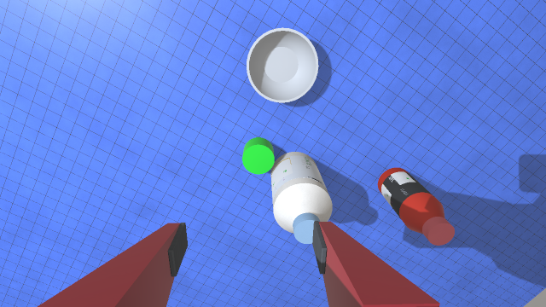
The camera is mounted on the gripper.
Find the gripper displacement, left-right and up-down in the camera view, that aligns it with the bowl at (282, 65). (in cm) A rough figure will do. Format: JSON Count right and up as positive. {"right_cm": 3, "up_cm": 6}
The bottle at (415, 205) or the bottle at (299, 195) — which is the hand nearer to? Format: JSON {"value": "bottle at (299, 195)"}
How far forward along the gripper's axis does the bowl at (282, 65) sit relative to the gripper's fingertips, in cm? A rough figure will do. Format: JSON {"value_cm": 27}
Is the spot at pixel (63, 52) sitting left or right of the fingertips? Format: JSON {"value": "left"}
Compute the lateral displacement of the spot at pixel (450, 7) from the center of the fingertips. (in cm) A rough figure will do. Format: JSON Count right as positive. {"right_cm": 24}
For the gripper to line up with the spot at pixel (450, 7), what vertical move in the gripper frame is needed, in cm? A rough figure will do. Format: JSON Use signs: + is up. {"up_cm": 13}
